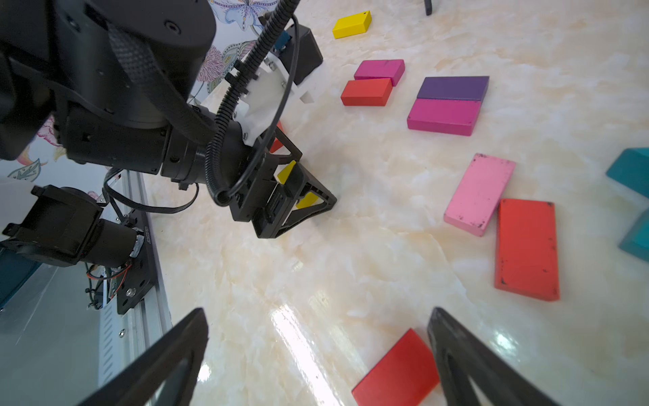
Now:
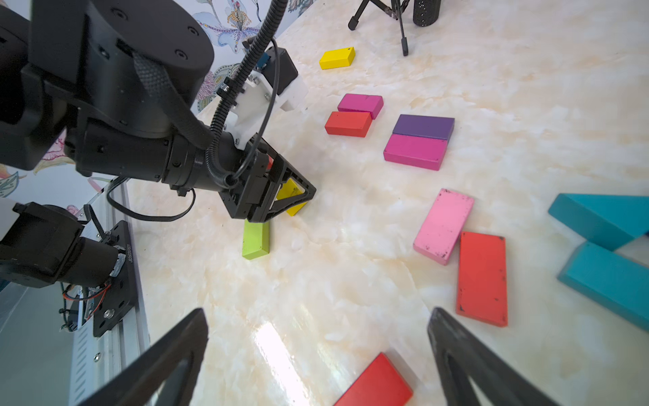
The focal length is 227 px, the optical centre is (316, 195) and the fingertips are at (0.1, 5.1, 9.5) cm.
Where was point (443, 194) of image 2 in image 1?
[477, 160]
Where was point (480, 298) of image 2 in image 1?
[525, 270]
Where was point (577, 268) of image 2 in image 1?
[644, 234]
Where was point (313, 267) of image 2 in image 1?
[333, 242]
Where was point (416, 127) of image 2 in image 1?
[444, 89]
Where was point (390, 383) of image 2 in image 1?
[420, 360]
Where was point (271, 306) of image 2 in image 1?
[289, 282]
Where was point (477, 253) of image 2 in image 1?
[519, 222]
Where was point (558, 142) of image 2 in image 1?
[617, 94]
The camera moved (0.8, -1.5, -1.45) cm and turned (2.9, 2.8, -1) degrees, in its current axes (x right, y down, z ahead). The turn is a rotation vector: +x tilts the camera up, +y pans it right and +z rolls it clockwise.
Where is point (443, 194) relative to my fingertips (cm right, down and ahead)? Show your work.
Same point in image 1: (477, 160)
Lens distortion: small, but non-square pixels can throw off triangulation
Estimated depth ≈ 21.5 cm
Right of the camera = (x - centre x) × depth / focal length = (443 - 316) × 21.5 / 227 = 12.0 cm
Down from the camera = (y - centre y) × depth / focal length = (194 - 195) × 21.5 / 227 = -0.1 cm
Offset = (right, down, depth) - fingertips = (12.0, -0.1, 21.5) - (0.1, 5.1, 9.5) = (11.9, -5.2, 12.0) cm
Between the fingers? no
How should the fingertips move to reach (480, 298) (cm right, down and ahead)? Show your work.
Same point in image 1: (525, 270)
Lens distortion: small
Without the rotation = (525, 270) rotated by (-2.9, -2.8, 1) degrees = (507, 283)
Parallax in x = 507 - 480 = 27 px
Pixels from centre = 507 - 316 = 191 px
Depth = (focal length × move right - pixels from centre × move ahead) / parallax = (227 × 0.8 - 191 × (-1.45)) / 27 = (181.6 - (-276.95)) / 27 = 458.55 / 27 = 17.0 cm
Right of the camera ≈ 12.3 cm
Down from the camera ≈ 7.3 cm
Offset = (right, down, depth) - fingertips = (12.3, 7.3, 17.0) - (0.1, 5.1, 9.5) = (12.2, 2.2, 7.5) cm
Between the fingers? no
